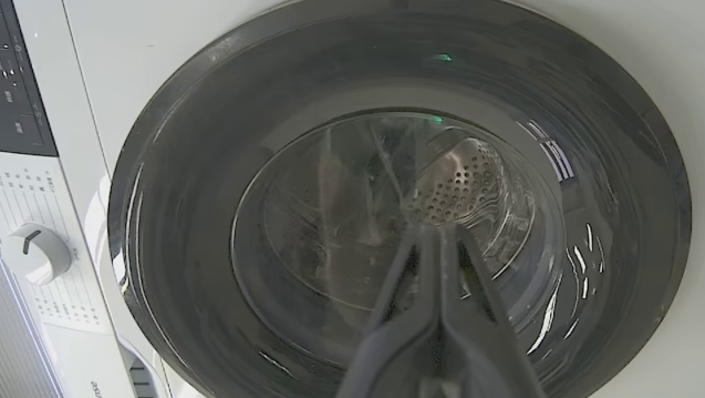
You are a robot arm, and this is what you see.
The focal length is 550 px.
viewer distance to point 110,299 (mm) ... 530
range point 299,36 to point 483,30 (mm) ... 119
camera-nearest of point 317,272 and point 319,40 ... point 319,40
